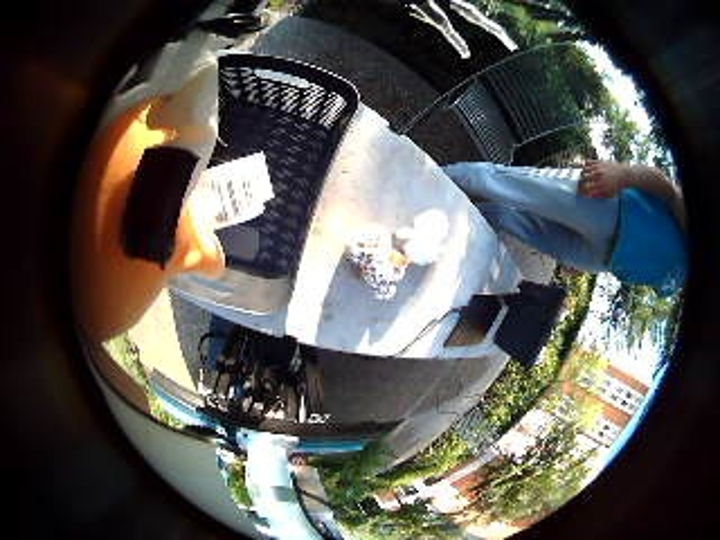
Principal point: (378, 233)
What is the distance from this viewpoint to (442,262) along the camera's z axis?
20.01 inches

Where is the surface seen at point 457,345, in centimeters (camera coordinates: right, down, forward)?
(36.0, 43.3, 64.9)

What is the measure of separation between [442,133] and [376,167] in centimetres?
101.0

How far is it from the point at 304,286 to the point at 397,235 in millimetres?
244

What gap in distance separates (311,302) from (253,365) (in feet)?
1.184

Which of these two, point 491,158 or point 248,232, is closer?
point 248,232

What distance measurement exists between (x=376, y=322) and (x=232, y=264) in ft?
1.277

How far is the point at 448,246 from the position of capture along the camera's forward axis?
0.508 m

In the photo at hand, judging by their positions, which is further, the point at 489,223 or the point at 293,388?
the point at 489,223

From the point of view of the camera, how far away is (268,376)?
1.267 ft

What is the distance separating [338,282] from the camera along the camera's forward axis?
388 mm

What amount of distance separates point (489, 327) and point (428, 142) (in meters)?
1.171

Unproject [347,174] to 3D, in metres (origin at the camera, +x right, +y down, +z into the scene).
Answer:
(-0.064, -0.159, 0.346)

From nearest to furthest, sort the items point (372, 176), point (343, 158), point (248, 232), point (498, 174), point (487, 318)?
point (248, 232) < point (343, 158) < point (372, 176) < point (498, 174) < point (487, 318)

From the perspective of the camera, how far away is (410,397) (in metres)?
1.467

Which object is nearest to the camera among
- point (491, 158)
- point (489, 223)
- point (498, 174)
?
point (498, 174)

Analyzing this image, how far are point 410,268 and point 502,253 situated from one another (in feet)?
1.746

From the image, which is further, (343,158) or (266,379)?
(266,379)

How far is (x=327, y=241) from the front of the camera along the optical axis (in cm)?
35.7

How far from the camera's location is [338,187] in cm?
34.4

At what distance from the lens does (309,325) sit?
38.4cm

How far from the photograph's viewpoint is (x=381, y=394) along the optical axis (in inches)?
50.12

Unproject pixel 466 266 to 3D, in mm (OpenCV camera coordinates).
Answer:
(322, 67, 566)
